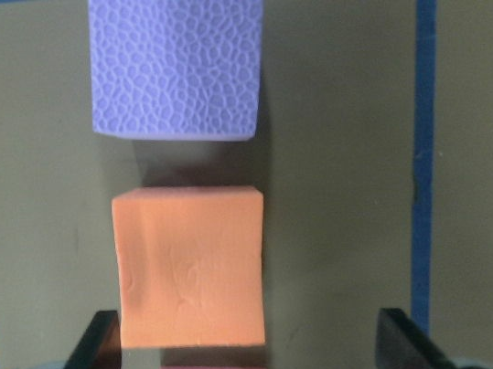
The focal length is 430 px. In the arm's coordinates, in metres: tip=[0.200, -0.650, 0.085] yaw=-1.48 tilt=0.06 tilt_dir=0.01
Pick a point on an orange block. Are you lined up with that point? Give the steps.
Orange block: pixel (189, 241)
Where the gripper would land: (246, 312)
Gap right in the picture ≈ -0.021 m
Gap up in the picture ≈ 0.029 m
Picture right, in the arm's axes = (cos(yaw), sin(yaw)) = (cos(-1.48), sin(-1.48)) = (0.091, -0.996)
Picture up, in the arm's axes = (-sin(yaw), cos(yaw)) = (0.996, 0.091)
Move = gap right × picture right + gap up × picture up = -0.021 × (0.091, -0.996) + 0.029 × (0.996, 0.091) = (0.027, 0.024) m
Goal = tip + move = (0.200, -0.650) + (0.027, 0.024) = (0.227, -0.626) m
Length of the move = √(0.027² + 0.024²) = 0.036 m
Lined up (within 0.02 m)? 0.036 ≥ 0.02, so no
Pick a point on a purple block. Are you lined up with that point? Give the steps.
Purple block: pixel (176, 63)
Where the gripper would land: (246, 312)
Gap right in the picture ≈ -0.025 m
Gap up in the picture ≈ 0.094 m
Picture right, in the arm's axes = (cos(yaw), sin(yaw)) = (cos(-1.48), sin(-1.48)) = (0.091, -0.996)
Picture up, in the arm's axes = (-sin(yaw), cos(yaw)) = (0.996, 0.091)
Move = gap right × picture right + gap up × picture up = -0.025 × (0.091, -0.996) + 0.094 × (0.996, 0.091) = (0.091, 0.033) m
Goal = tip + move = (0.200, -0.650) + (0.091, 0.033) = (0.291, -0.617) m
Length of the move = √(0.091² + 0.033²) = 0.097 m
Lined up (within 0.02 m)? 0.097 ≥ 0.02, so no
